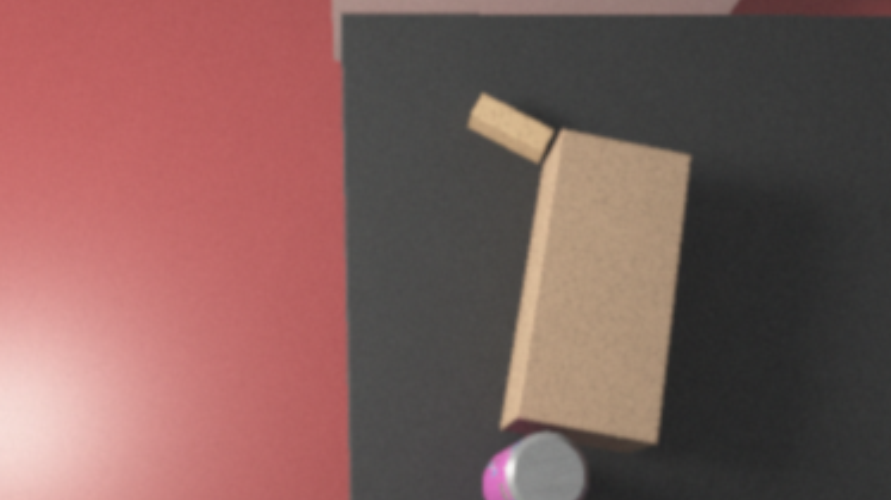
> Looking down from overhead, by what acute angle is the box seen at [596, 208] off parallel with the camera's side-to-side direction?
80°
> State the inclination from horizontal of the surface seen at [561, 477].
0°
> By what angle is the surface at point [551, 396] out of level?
0°
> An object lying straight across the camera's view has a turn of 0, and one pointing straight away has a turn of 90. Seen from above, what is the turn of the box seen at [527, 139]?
28°
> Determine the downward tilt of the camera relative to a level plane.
75°
